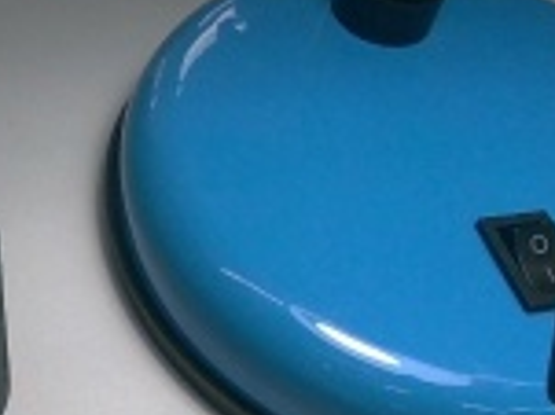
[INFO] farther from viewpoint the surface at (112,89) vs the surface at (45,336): The surface at (112,89).
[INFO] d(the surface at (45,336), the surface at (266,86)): 2.7 inches.
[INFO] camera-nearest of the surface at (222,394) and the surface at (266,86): The surface at (222,394).
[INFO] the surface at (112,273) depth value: 6.4 inches.
